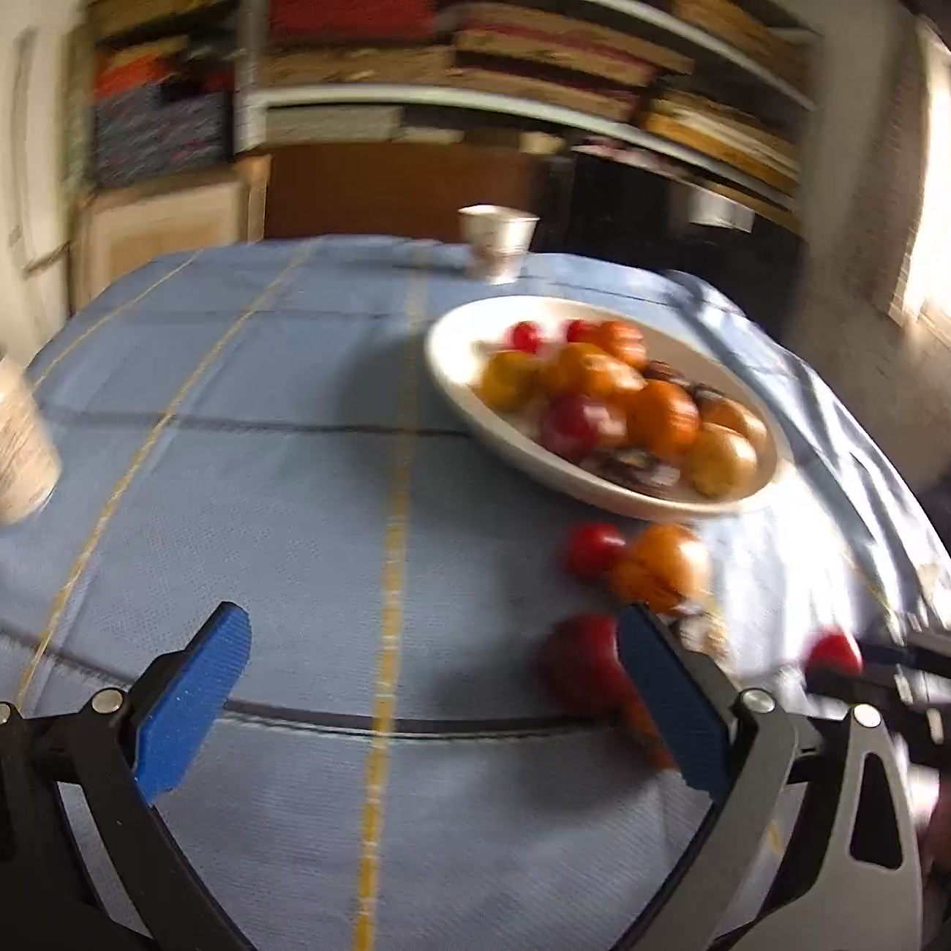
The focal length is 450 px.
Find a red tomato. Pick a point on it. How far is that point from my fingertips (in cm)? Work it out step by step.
Where the fingertips would meet: pixel (432, 600), depth ~ 13.1 cm
Red tomato: pixel (595, 546), depth ~ 18.3 cm
Forward = object depth - fingertip depth = 18.3 - 13.1 = 5.2 cm
Right of the fingertips ~ 7.0 cm
Down from the fingertips ~ -0.7 cm
Straight-line distance = sqrt(forward**2 + right**2 + down**2) = sqrt(5.2**2 + 7.0**2 + (-0.7)**2) = 8.7 cm
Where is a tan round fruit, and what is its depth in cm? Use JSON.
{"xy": [721, 460], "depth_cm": 21.4}
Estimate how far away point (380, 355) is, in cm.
32.4
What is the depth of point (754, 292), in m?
1.145
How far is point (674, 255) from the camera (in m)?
1.102
